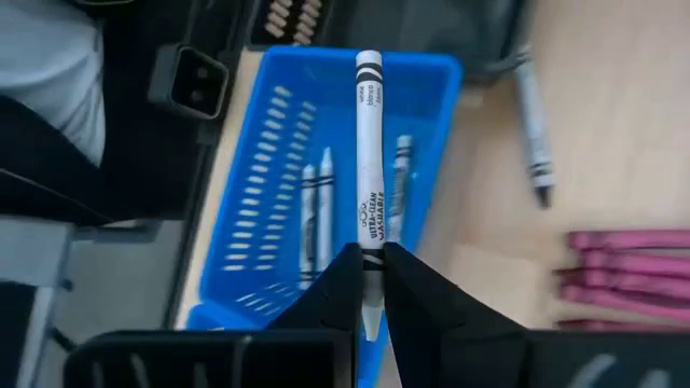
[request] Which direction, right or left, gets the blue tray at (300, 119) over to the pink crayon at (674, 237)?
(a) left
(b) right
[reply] (b)
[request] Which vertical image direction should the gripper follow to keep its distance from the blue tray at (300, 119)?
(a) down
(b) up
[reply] (a)
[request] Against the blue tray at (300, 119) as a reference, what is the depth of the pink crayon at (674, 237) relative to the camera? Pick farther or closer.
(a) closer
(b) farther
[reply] (a)
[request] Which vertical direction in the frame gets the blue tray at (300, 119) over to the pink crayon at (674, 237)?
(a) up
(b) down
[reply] (b)
